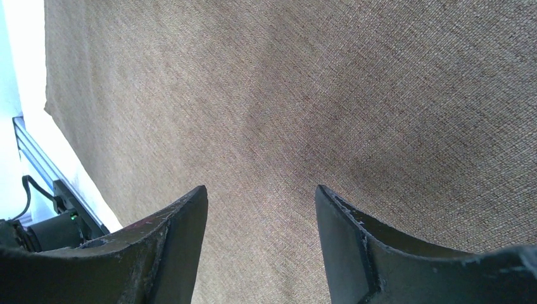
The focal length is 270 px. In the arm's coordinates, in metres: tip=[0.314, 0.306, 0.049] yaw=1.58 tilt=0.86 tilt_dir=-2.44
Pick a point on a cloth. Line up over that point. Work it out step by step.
Cloth: pixel (258, 99)
Going straight down, the gripper lands at: (291, 176)
Error right in the picture ≈ -0.026 m
Error up in the picture ≈ 0.047 m
Picture right, in the arm's axes = (cos(yaw), sin(yaw)) = (cos(1.58), sin(1.58)) = (-0.009, 1.000)
Picture up, in the arm's axes = (-sin(yaw), cos(yaw)) = (-1.000, -0.009)
Move = error right × picture right + error up × picture up = -0.026 × (-0.009, 1.000) + 0.047 × (-1.000, -0.009) = (-0.047, -0.026) m
New position = tip + move = (0.314, 0.306) + (-0.047, -0.026) = (0.267, 0.280) m
Length of the move = √((-0.047)² + (-0.026)²) = 0.054 m
Lined up to begin with (within 0.02 m)? 0.054 ≥ 0.02, so no
